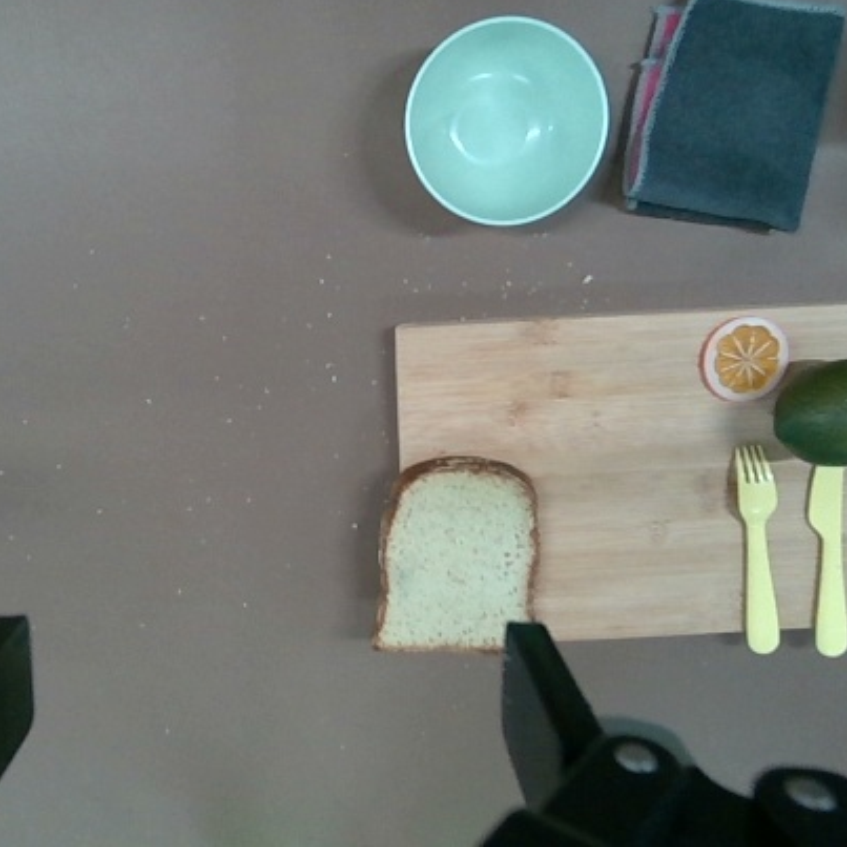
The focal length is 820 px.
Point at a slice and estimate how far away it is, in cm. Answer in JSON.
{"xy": [461, 520], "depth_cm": 55.3}
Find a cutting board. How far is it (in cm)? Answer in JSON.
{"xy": [597, 404], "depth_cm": 55.3}
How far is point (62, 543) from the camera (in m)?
0.597
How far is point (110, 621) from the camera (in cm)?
60.9
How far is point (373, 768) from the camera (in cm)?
63.2
